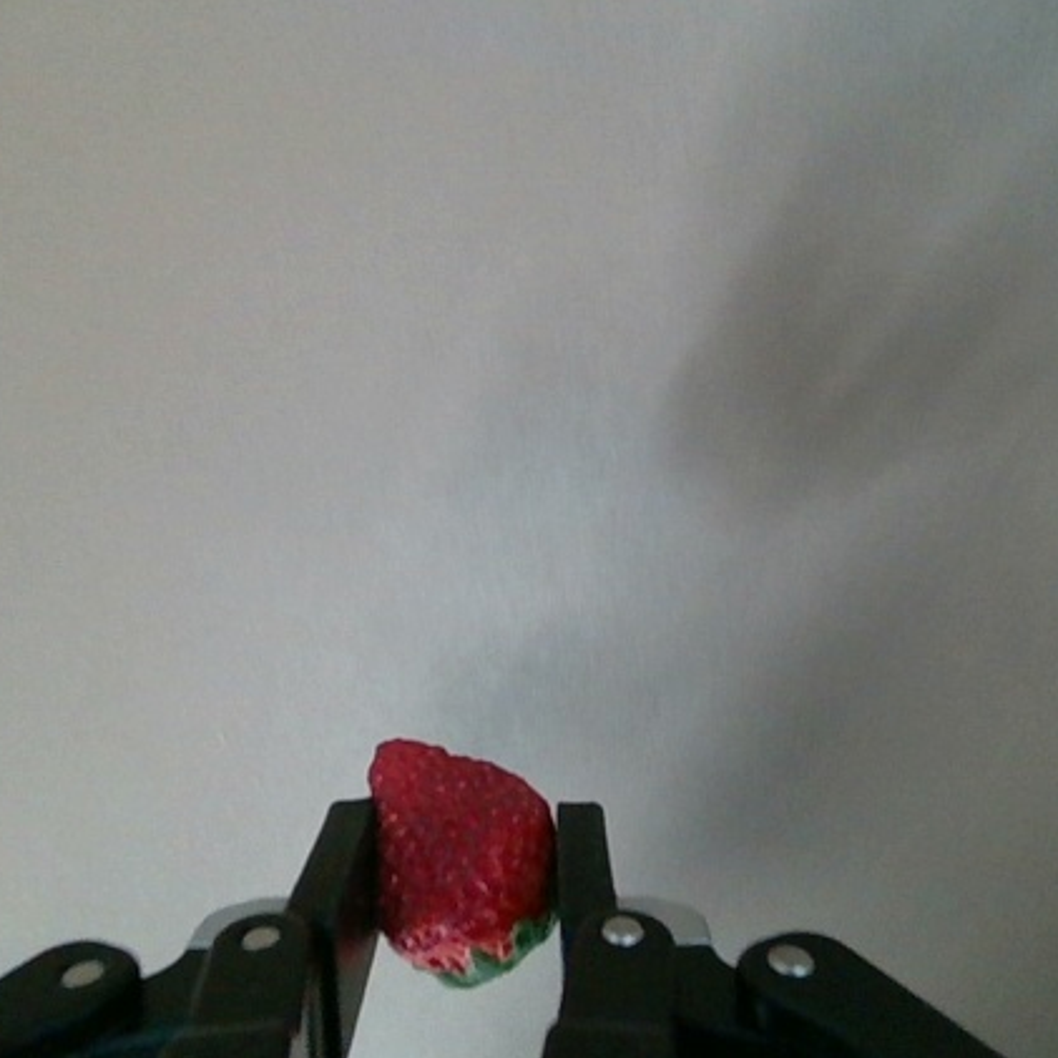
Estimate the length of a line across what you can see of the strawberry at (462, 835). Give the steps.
Actual size ≈ 3.4 cm
Edges: (457, 755), (474, 985)
Apparent size = √((474 - 457)² + (985 - 755)²) = 231 px
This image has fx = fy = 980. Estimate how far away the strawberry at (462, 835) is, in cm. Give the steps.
Distance = focal length × actual size / apparent size = 980 × 3.4 / 231 = 14.4 cm
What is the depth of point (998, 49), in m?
0.17
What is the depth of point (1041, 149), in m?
0.17
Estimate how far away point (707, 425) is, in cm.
21.1
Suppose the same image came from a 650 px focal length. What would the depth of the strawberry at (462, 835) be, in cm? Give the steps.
Distance = focal length × actual size / apparent size = 650 × 3.4 / 231 = 9.6 cm
